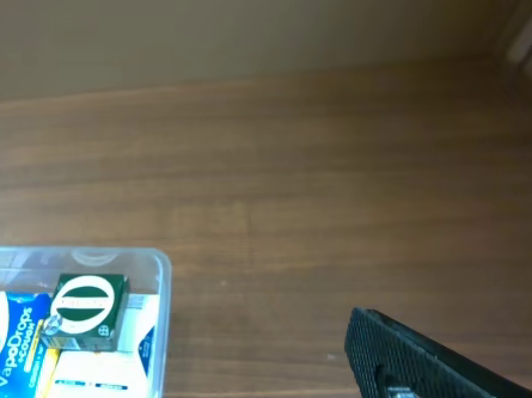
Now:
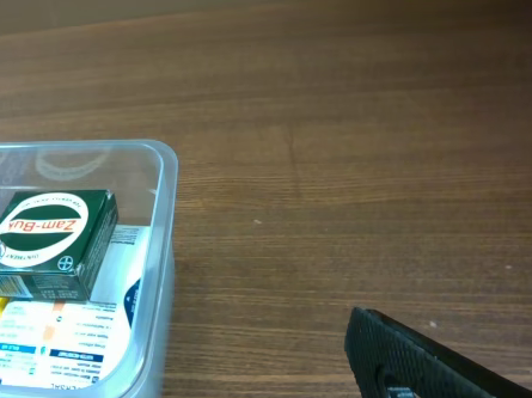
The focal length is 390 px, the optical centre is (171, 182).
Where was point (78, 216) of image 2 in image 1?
[106, 296]
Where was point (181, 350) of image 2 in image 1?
[173, 377]
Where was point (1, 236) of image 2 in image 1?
[58, 309]
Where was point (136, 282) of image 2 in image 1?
[146, 337]
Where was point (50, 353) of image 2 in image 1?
[95, 385]
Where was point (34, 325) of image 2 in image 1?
[82, 367]
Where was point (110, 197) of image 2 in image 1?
[126, 280]
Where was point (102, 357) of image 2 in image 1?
[127, 387]
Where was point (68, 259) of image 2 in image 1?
[105, 328]
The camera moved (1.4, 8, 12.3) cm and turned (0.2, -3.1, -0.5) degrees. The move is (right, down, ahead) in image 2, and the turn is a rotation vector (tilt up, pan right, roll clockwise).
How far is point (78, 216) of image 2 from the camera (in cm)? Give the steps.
Same point in image 1: (106, 296)
Lens distortion: small
Without the rotation = (106, 296) rotated by (-0.2, 3.1, 0.5) degrees = (126, 296)
Parallax in y = 296 - 216 = 80 px
Pixels from centre = 296 - 182 = 114 px
Depth = (focal length * move down - pixels from centre * move ahead) / parallax = (390 * 8 - 114 * 12.3) / 80 = (3120 - 1402.2) / 80 = 1717.8 / 80 = 21.5 cm
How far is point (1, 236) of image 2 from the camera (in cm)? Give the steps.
Same point in image 1: (58, 309)
Lens distortion: small
Without the rotation = (58, 309) rotated by (-0.2, 3.1, 0.5) degrees = (79, 308)
Parallax in x = 79 - 1 = 78 px
Pixels from centre = 79 - 171 = -92 px
Depth = (focal length * move right - pixels from centre * move ahead) / parallax = (390 * 1.4 - (-92) * 12.3) / 78 = (546 - (-1131.6)) / 78 = 1677.6 / 78 = 21.5 cm
